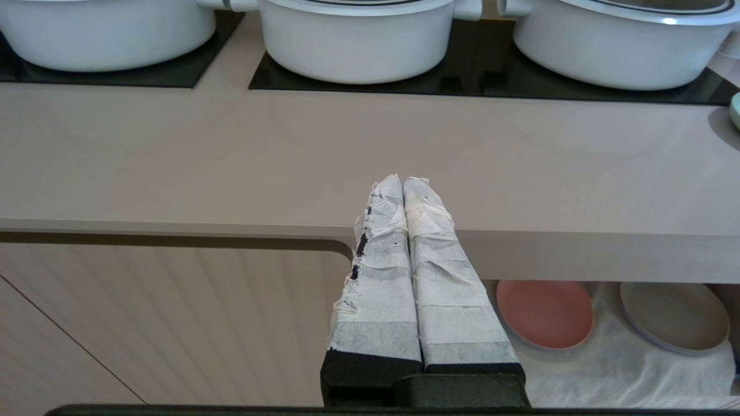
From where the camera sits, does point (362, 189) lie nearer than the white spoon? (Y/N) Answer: not visible
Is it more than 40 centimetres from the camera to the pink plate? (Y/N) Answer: Y
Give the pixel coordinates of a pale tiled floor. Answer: pale tiled floor not found
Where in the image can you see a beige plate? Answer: (674, 317)
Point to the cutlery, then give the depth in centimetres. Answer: cutlery not visible
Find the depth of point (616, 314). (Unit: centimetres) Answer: 78
